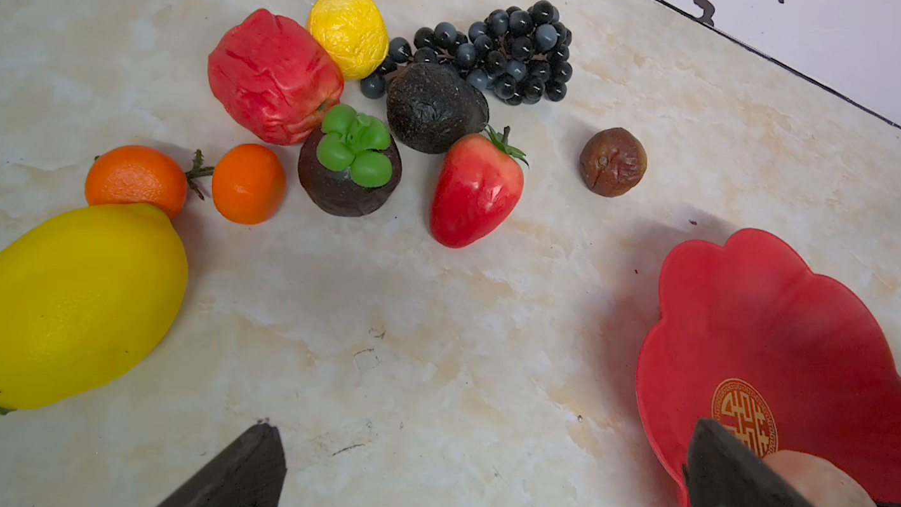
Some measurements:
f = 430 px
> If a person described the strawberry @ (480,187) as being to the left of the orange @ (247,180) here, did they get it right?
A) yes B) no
B
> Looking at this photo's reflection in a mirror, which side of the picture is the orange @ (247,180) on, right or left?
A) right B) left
A
